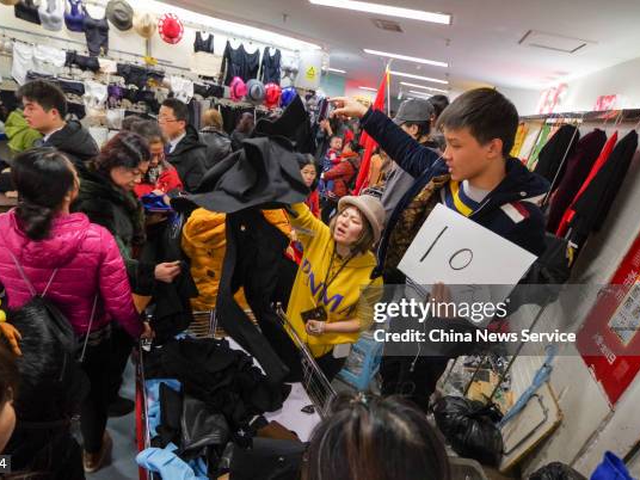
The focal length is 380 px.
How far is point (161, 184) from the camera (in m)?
3.064
